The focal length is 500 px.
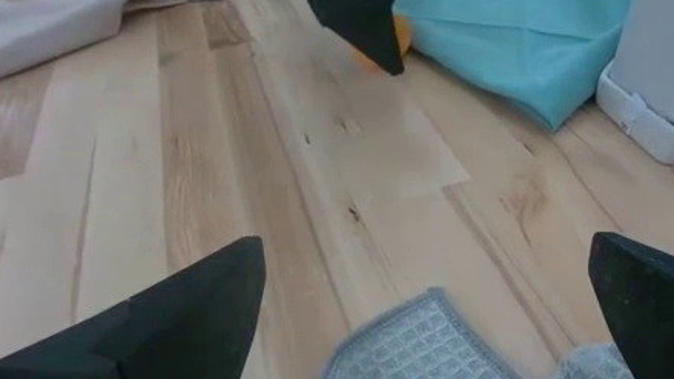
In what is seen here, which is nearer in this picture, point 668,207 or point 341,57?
point 668,207

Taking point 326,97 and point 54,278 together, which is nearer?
point 54,278

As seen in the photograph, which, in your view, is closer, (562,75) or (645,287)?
(645,287)

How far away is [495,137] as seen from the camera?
31.3cm

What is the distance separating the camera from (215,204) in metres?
0.299

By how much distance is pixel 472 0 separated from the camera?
0.440 m

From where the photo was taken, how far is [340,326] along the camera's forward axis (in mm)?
231

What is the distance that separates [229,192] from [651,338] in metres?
0.253

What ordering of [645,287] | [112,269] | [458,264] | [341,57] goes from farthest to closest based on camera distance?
[341,57]
[112,269]
[458,264]
[645,287]

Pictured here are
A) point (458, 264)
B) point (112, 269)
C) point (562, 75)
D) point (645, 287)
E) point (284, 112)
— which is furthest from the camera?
point (284, 112)

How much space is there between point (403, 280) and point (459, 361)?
2.12 inches

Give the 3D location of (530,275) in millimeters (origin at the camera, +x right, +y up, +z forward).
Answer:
(94, -42, 236)

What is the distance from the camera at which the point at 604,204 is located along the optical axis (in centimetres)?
26.2

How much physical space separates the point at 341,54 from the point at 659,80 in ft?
0.779

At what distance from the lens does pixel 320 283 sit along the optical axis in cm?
24.9

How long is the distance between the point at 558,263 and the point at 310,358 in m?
0.127

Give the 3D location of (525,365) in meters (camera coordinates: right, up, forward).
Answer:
(0.079, -0.074, 0.205)

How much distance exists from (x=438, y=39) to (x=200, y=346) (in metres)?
0.351

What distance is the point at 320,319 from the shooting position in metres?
0.234

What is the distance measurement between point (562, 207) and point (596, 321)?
7.0 cm

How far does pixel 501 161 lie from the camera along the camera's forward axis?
296mm

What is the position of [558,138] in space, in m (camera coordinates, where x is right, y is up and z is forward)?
(0.141, 0.032, 0.304)

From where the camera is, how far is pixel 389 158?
31.1 cm
